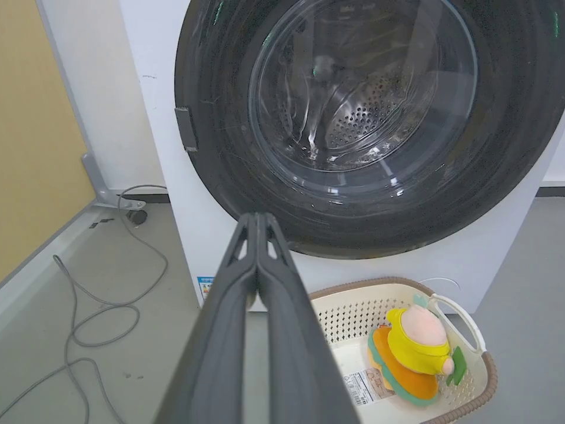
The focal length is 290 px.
Seen from the camera, point <371, 343> lies at a depth of 0.578 metres.
The distance between the lens and point <94, 156> is 1.006 metres.
Seen from the camera, the door at <219, 170> lies at a depth of 0.430 metres.
From the viewpoint of this photo, point <413, 52> is 0.397 metres away.
In this image, the depth of point <270, 60> is roughly 0.393 metres.
Point <425, 109> sits 0.443 metres from the camera.
